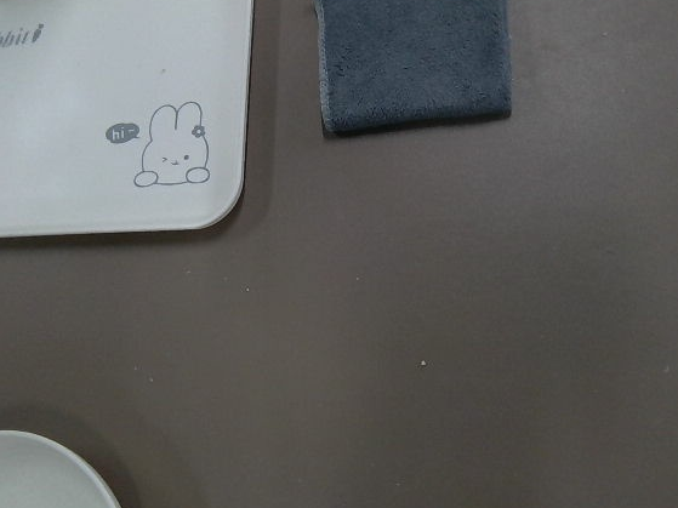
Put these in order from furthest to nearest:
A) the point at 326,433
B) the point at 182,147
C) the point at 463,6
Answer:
the point at 182,147
the point at 463,6
the point at 326,433

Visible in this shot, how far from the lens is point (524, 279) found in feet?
1.078

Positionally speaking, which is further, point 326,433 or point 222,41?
point 222,41

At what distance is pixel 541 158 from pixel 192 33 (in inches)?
10.72

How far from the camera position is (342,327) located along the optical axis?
352 millimetres

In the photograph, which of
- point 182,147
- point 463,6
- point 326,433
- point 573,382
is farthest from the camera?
point 182,147

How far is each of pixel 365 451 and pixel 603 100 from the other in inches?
10.08

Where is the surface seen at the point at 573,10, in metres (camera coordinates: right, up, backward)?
(0.149, 0.156, -0.354)

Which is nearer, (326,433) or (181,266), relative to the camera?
(326,433)

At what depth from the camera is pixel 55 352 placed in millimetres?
402

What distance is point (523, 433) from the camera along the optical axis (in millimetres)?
312

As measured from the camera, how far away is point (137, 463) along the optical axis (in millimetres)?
368

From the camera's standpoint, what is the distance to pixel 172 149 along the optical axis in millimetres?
408

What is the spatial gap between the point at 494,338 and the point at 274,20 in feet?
0.898

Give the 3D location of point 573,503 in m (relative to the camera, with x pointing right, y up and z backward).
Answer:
(0.126, -0.134, -0.299)

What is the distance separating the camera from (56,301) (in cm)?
41.0

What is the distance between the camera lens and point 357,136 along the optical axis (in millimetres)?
375

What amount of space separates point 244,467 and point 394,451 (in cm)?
9.5

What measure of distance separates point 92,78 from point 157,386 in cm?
24.6

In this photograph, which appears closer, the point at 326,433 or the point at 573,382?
the point at 573,382

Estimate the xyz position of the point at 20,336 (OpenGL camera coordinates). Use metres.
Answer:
(-0.232, -0.060, -0.412)

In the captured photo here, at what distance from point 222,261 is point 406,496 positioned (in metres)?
0.189

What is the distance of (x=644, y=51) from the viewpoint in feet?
1.106
